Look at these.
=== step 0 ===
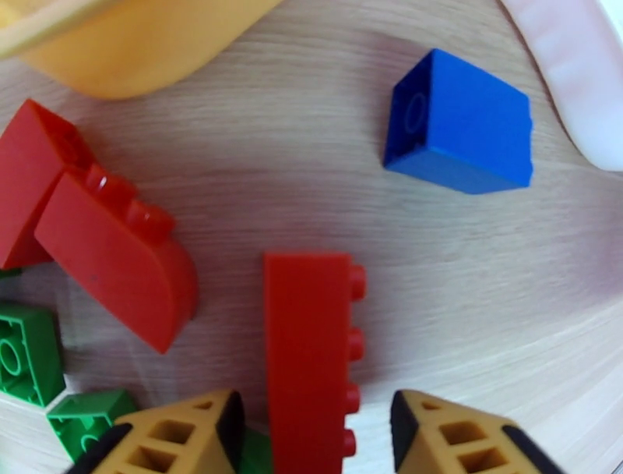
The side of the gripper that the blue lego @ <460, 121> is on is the right.
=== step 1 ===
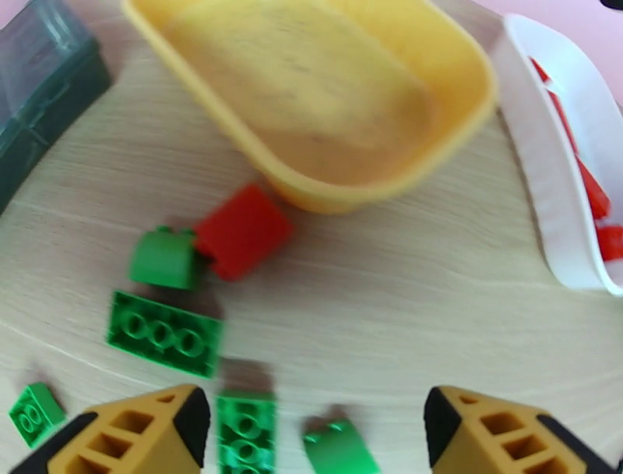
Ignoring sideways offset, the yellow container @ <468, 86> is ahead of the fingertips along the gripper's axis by 142 millimetres.
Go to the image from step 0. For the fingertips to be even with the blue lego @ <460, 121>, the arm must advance 23 millimetres.
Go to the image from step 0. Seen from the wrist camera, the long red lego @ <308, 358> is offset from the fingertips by 4 millimetres left.
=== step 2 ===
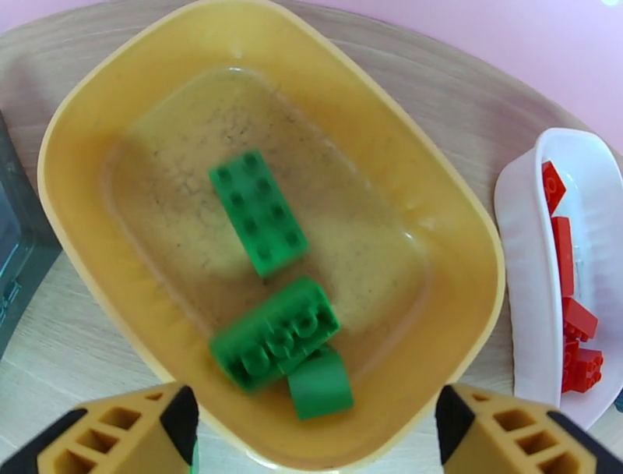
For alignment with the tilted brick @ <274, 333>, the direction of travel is left.
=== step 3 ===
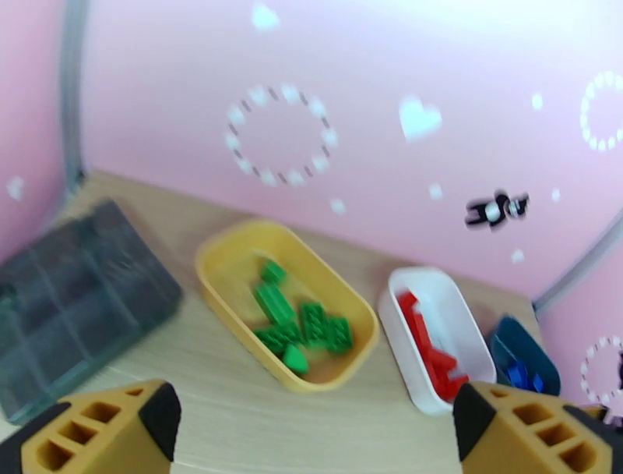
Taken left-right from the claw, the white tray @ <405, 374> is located 136 millimetres right.
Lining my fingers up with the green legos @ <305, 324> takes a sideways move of 13 millimetres left.
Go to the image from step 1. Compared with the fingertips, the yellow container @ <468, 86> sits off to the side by 98 millimetres right.
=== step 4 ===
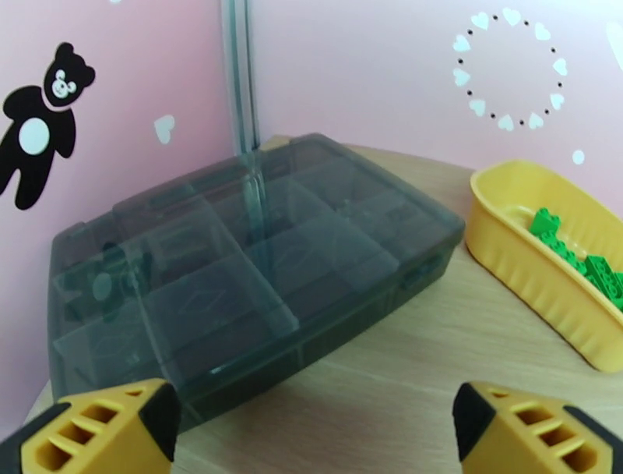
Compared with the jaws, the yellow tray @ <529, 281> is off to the right.
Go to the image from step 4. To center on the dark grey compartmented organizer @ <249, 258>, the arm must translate left.
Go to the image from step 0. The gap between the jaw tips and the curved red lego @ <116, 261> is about 70 millimetres.
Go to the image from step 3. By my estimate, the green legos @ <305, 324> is 441 millimetres from the camera.
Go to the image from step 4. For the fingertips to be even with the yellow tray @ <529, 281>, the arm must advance 120 millimetres.
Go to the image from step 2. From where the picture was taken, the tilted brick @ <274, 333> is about 158 millimetres away.
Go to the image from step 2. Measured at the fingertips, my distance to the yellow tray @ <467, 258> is 121 millimetres.
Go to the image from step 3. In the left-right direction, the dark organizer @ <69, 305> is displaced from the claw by 283 millimetres left.
